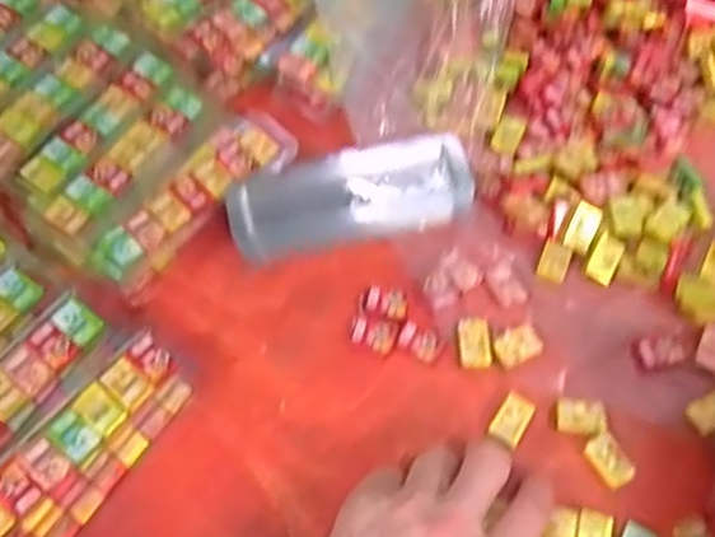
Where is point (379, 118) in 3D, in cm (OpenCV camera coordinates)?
(1.4, -9.6, 45.8)

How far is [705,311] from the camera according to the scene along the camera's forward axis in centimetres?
40.4

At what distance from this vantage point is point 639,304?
1.371 feet

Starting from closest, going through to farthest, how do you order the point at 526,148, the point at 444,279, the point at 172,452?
the point at 172,452 < the point at 444,279 < the point at 526,148

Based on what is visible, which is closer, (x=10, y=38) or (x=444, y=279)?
(x=444, y=279)

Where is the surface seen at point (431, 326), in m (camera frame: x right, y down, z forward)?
(0.043, 0.033, 0.412)

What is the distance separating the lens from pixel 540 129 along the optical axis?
0.472m

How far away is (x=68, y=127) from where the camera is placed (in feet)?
1.486

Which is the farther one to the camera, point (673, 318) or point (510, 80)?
point (510, 80)

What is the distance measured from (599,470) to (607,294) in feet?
0.344

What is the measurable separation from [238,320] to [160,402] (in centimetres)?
6.5

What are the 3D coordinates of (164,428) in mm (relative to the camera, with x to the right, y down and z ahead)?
(-104, 86, 385)

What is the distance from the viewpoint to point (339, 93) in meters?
0.474

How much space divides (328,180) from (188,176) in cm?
8.4

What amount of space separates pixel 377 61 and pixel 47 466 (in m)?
0.306

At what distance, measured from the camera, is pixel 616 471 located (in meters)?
0.370

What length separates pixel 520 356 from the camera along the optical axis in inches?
15.73

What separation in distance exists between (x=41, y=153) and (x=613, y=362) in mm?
367

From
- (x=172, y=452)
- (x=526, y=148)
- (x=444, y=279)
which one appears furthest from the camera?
(x=526, y=148)

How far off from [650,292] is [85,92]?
37.3 centimetres

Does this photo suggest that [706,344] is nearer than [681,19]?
Yes

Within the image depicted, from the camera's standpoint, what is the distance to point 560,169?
1.455 feet

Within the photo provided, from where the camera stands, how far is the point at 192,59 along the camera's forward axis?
0.502 meters
